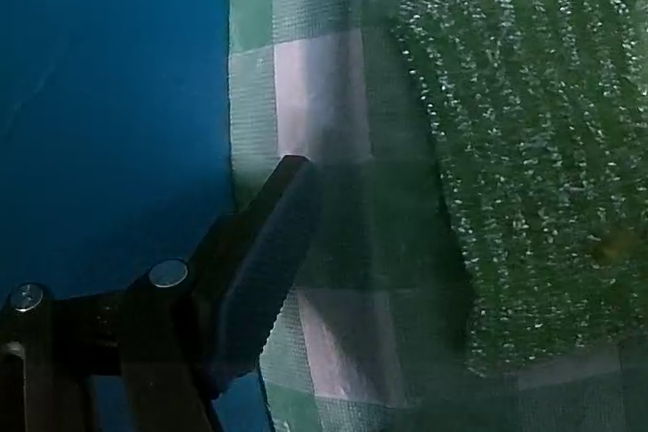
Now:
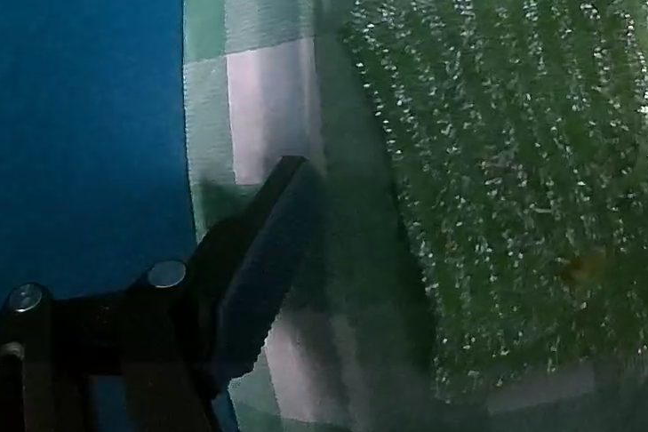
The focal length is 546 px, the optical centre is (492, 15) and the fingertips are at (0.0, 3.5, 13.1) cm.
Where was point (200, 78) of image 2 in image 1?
[246, 67]
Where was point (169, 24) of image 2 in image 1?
[215, 17]
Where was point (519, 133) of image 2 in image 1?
[555, 118]
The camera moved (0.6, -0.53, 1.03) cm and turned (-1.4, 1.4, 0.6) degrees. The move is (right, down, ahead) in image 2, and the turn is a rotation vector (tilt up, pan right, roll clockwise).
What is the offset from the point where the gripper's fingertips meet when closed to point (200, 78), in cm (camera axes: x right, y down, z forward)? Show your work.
In image 1: (246, 67)
Lens distortion: too large to triangulate
Depth ≈ 13.9 cm
Right of the camera ≈ -8.3 cm
Down from the camera ≈ 1.8 cm
From the fingertips = (right, down, depth) - fingertips = (-8.3, 1.8, 13.9) - (0.0, 3.5, 13.1) = (-8.3, -1.7, 0.8) cm
Between the fingers? no
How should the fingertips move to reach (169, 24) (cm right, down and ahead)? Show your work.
In image 1: (215, 17)
Lens distortion: too large to triangulate
Depth ≈ 13.7 cm
Right of the camera ≈ -9.3 cm
Down from the camera ≈ 0.3 cm
From the fingertips = (right, down, depth) - fingertips = (-9.3, 0.3, 13.7) - (0.0, 3.5, 13.1) = (-9.3, -3.2, 0.6) cm
Between the fingers? no
